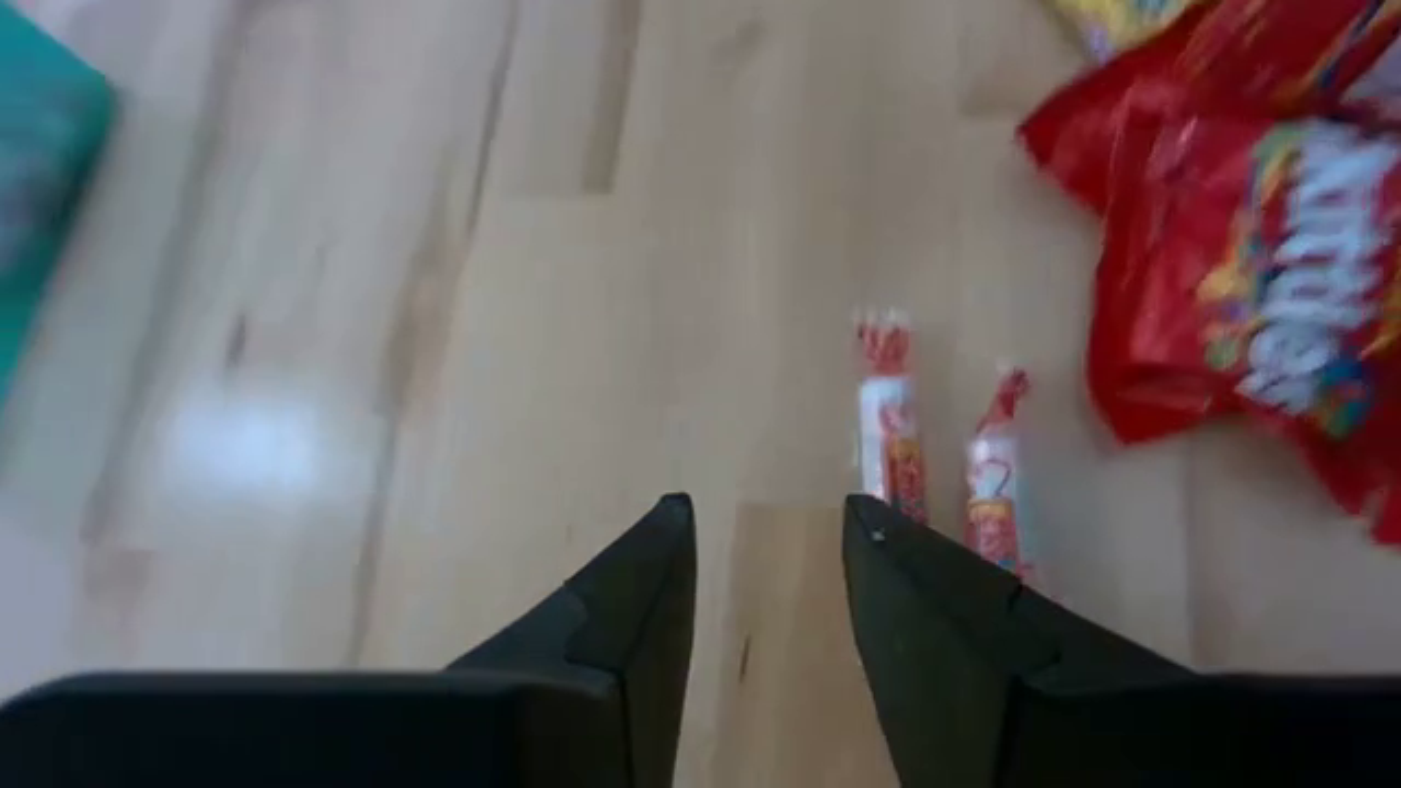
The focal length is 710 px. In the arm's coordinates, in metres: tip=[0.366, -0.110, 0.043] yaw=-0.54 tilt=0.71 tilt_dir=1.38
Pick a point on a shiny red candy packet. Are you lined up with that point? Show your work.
Shiny red candy packet: at (1248, 283)
Going straight down, the gripper lands at: (816, 553)
Error right in the image ≈ 0.081 m
Error up in the image ≈ 0.040 m
Image right, in the arm's axes = (cos(yaw), sin(yaw)) = (cos(-0.54), sin(-0.54)) = (0.858, -0.514)
Image up, in the arm's axes = (-sin(yaw), cos(yaw)) = (0.514, 0.858)
Move = error right × image right + error up × image up = 0.081 × (0.858, -0.514) + 0.040 × (0.514, 0.858) = (0.090, -0.007) m
Goal = tip + move = (0.366, -0.110) + (0.090, -0.007) = (0.456, -0.117) m
Distance to move = √(0.090² + (-0.007)²) = 0.090 m
Lined up (within 0.02 m)? 0.090 ≥ 0.02, so no
